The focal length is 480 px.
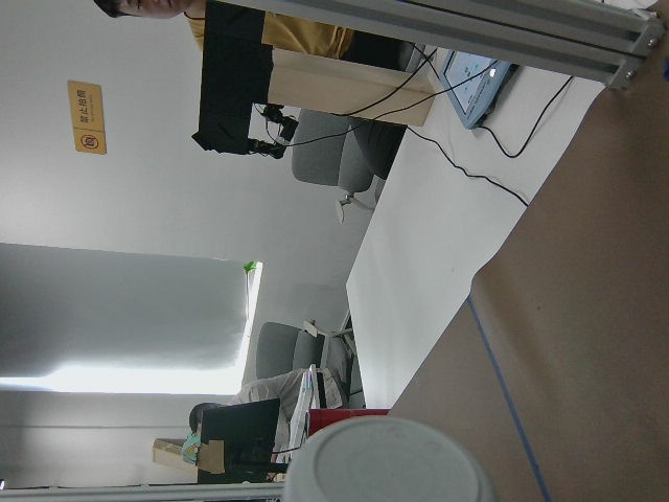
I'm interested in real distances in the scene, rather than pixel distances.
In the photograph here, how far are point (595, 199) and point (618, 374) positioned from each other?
0.593 feet

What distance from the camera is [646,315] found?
44.3 centimetres

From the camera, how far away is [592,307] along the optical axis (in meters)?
0.507

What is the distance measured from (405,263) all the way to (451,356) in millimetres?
493

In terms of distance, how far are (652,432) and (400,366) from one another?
81.8 cm

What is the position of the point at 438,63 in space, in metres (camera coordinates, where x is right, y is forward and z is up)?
(0.238, 1.119, 0.431)

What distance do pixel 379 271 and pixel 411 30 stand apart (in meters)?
1.053

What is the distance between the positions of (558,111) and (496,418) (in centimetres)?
46.2

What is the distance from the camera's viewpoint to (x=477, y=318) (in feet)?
2.352

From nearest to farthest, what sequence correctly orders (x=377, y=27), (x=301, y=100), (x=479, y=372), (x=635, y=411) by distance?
(x=377, y=27)
(x=635, y=411)
(x=479, y=372)
(x=301, y=100)

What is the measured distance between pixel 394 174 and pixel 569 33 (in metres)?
0.952

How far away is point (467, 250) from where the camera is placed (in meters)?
0.962

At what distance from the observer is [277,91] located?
1.113m

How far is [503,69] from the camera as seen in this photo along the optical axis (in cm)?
83.3

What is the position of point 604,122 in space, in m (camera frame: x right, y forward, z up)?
(0.282, 0.505, 0.133)

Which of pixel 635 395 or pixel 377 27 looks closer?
pixel 377 27

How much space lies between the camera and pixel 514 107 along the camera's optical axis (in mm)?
847

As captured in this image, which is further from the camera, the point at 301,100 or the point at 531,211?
the point at 301,100

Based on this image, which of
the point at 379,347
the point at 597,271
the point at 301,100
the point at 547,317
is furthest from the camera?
the point at 379,347

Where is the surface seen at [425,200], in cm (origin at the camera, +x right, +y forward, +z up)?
(21.7, 116.2, 11.8)

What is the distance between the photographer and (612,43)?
17.38 inches

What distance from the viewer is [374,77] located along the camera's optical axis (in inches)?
45.15

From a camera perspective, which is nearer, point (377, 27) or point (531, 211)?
point (377, 27)
